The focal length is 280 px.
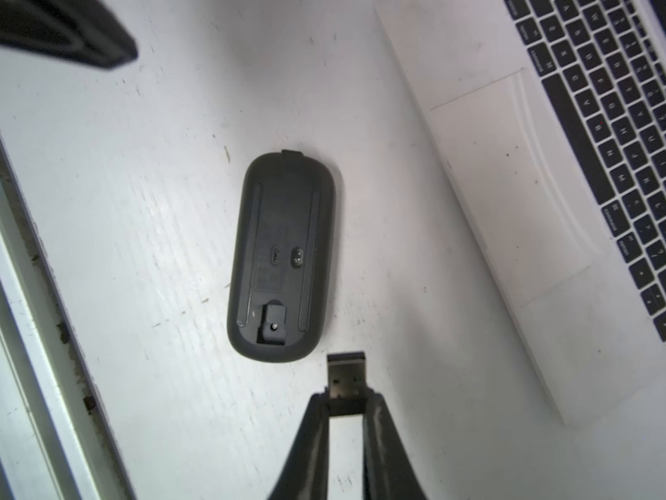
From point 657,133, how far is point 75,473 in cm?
43.6

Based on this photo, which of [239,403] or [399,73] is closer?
[239,403]

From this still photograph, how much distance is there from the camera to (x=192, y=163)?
177mm

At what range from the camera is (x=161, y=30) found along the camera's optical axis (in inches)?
7.09

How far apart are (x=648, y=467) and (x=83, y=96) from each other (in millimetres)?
437

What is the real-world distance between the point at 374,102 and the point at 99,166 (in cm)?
17.6

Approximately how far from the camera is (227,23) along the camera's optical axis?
0.603ft

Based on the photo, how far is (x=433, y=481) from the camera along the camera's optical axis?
0.176 meters

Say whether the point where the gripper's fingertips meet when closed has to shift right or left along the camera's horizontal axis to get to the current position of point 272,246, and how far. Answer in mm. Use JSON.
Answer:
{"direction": "left", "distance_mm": 36}

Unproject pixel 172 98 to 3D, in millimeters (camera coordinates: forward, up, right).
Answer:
(178, 89, -100)

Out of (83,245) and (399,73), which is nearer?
(83,245)

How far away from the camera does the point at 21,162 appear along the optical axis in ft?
0.557

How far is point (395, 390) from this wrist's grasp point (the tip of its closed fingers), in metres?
0.096

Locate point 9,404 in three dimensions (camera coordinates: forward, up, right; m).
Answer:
(0.162, -0.080, -0.180)

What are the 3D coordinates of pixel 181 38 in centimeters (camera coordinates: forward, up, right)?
(18.1, 12.5, -9.6)

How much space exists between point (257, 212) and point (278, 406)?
0.109 m

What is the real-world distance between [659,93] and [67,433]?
44.9 centimetres

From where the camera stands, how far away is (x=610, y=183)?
195 mm

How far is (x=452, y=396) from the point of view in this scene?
18.0 cm

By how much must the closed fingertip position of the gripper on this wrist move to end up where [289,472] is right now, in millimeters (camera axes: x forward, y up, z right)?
(-38, 8, -12)

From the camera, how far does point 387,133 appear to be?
0.188 metres

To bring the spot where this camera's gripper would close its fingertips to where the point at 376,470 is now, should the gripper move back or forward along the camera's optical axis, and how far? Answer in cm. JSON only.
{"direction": "back", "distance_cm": 3.8}

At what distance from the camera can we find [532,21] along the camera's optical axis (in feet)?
0.649

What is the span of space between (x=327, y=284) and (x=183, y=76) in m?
0.153

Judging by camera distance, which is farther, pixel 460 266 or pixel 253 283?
pixel 460 266
